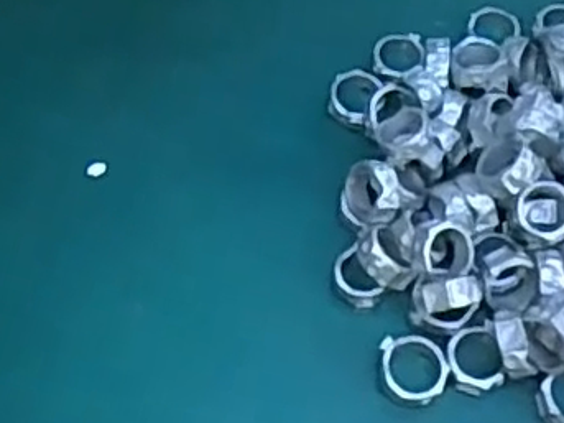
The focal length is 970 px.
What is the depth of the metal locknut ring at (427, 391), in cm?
31.8
